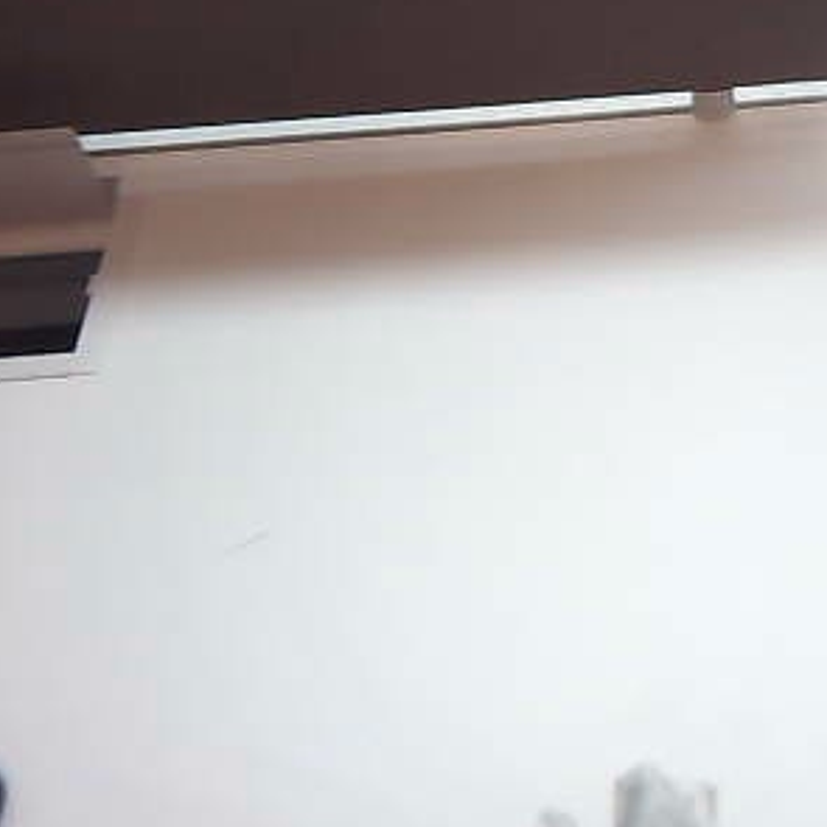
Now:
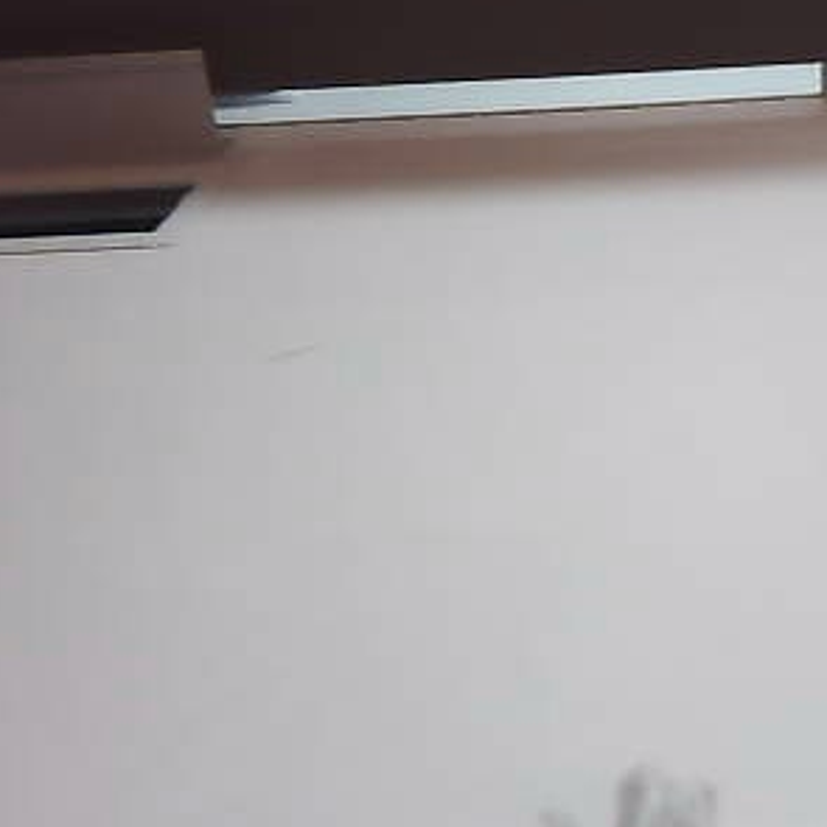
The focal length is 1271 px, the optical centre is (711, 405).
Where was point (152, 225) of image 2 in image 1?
[70, 341]
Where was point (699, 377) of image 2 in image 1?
[595, 573]
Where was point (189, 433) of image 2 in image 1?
[172, 656]
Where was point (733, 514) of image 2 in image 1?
[628, 753]
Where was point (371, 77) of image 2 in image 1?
[249, 118]
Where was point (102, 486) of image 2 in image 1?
[113, 729]
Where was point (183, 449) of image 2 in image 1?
[172, 679]
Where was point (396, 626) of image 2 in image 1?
out of view
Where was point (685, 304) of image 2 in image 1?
[579, 464]
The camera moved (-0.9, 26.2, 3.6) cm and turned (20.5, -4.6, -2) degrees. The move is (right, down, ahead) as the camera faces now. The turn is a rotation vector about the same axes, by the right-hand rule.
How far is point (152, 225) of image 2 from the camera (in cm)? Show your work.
In image 1: (70, 341)
Lens distortion: small
With the camera's turn undone = (70, 341) rotated by (-20.5, 4.6, 2) degrees = (164, 781)
Disparity in y = 781 - 225 = 556 px
Pixels from centre = 781 - 405 = 376 px
Depth = (focal length * move down - pixels from centre * move ahead) / disparity = (1271 * 26.2 - 376 * 3.6) / 556 = (33300.2 - 1353.6) / 556 = 31946.6 / 556 = 57.5 cm
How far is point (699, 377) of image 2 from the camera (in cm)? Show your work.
In image 1: (595, 573)
Lens distortion: small
With the camera's turn undone = (595, 573) rotated by (-20.5, 4.6, 2) degrees = (676, 1077)
Disparity in y = 1077 - 377 = 700 px
Pixels from centre = 1077 - 405 = 672 px
Depth = (focal length * move down - pixels from centre * move ahead) / disparity = (1271 * 26.2 - 672 * 3.6) / 700 = (33300.2 - 2419.2) / 700 = 30881 / 700 = 44.1 cm
